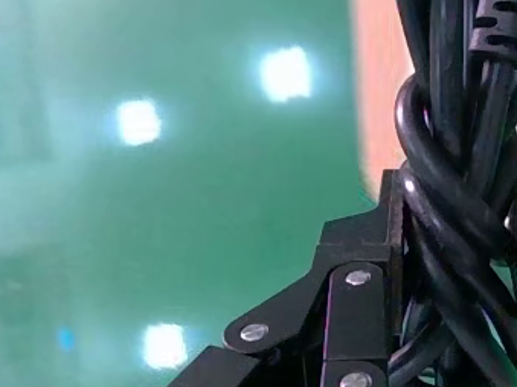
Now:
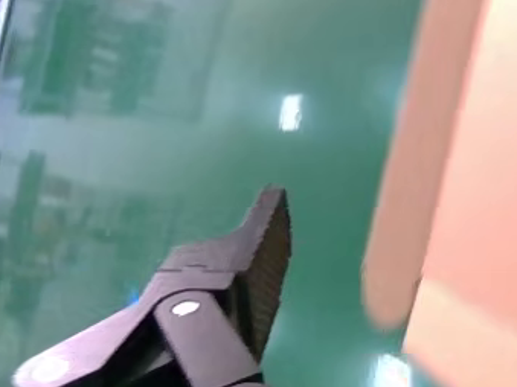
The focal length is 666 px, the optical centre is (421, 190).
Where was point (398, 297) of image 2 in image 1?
hidden
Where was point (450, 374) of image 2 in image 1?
hidden
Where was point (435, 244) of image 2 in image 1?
hidden
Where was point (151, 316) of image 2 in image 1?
on the gripper
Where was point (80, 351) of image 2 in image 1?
on the gripper
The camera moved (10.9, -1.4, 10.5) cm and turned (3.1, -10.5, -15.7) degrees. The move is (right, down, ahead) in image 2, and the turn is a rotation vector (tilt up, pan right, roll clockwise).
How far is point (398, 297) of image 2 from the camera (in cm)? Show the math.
In image 1: hidden, so can't triangulate
Depth by eye ≈ 45.3 cm
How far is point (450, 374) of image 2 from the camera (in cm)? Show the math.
In image 1: hidden, so can't triangulate
Depth by eye ≈ 37.2 cm
